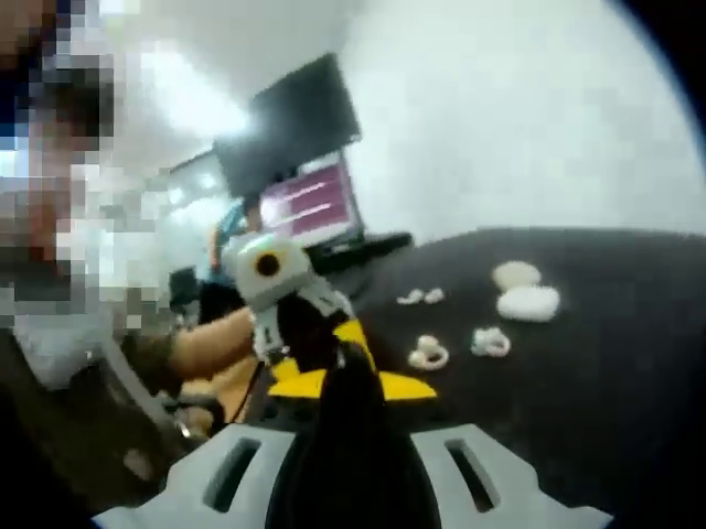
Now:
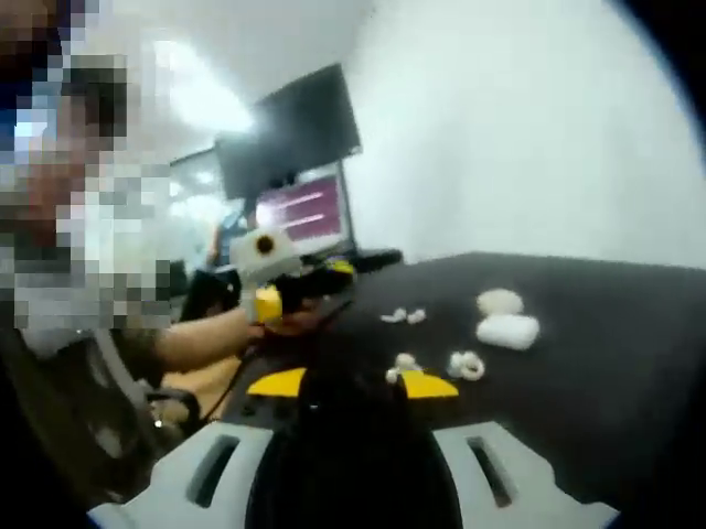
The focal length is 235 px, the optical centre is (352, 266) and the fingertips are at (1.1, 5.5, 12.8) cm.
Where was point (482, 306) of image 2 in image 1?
[499, 281]
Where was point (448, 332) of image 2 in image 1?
[467, 309]
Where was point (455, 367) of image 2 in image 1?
[479, 345]
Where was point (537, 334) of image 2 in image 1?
[558, 305]
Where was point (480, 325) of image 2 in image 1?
[500, 300]
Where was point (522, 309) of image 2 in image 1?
[540, 281]
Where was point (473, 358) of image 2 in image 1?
[498, 334]
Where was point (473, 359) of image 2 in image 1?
[498, 335]
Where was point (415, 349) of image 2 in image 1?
[436, 330]
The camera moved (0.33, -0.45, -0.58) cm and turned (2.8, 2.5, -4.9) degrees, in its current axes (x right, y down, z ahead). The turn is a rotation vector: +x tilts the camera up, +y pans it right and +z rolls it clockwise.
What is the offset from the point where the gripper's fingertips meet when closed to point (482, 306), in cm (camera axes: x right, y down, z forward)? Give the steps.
Same point in image 1: (499, 281)
Lens distortion: too large to triangulate
Estimated depth: about 23.6 cm
Right of the camera: about 14.8 cm
Down from the camera: about 4.7 cm
From the fingertips = (right, down, depth) - fingertips = (14.8, 4.7, 23.6) - (1.1, 5.5, 12.8) = (13.7, -0.8, 10.8) cm
If I closed now, would that point be between the fingertips? no
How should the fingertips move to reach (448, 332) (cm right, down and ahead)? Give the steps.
Same point in image 1: (467, 309)
Lens distortion: small
With the camera's turn undone = (467, 309) rotated by (-2.8, -2.5, 4.9) degrees = (451, 329)
Disparity in x = 451 - 448 = 3 px, too small to triangulate
Estimated depth: about 22.9 cm
Right of the camera: about 10.2 cm
Down from the camera: about 7.1 cm
From the fingertips = (right, down, depth) - fingertips = (10.2, 7.1, 22.9) - (1.1, 5.5, 12.8) = (9.1, 1.6, 10.1) cm
If I closed now, would that point be between the fingertips? no
